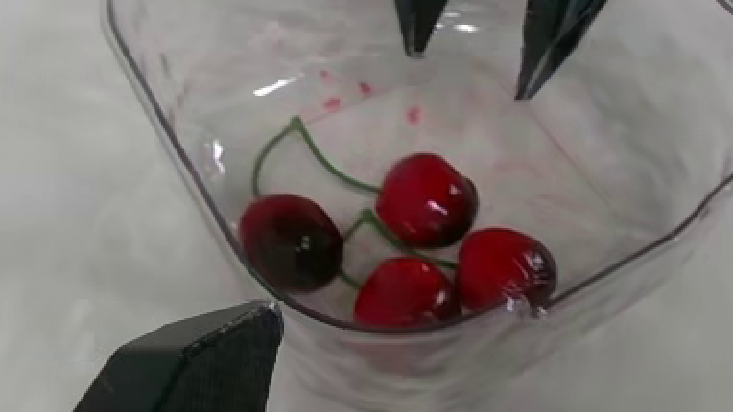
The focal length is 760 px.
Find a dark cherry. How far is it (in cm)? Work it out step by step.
Position in the image: (290, 240)
Endpoints: (262, 198), (321, 285)
Span in the image = √((321 - 262)² + (285 - 198)²) = 105 px
Physical span ≈ 3.2 cm
Distance from the camera = focal length × physical span / span in the image = 760 × 3.2 / 105 = 23.2 cm
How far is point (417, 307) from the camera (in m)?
0.218
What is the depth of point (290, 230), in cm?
22.6
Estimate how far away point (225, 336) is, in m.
0.083
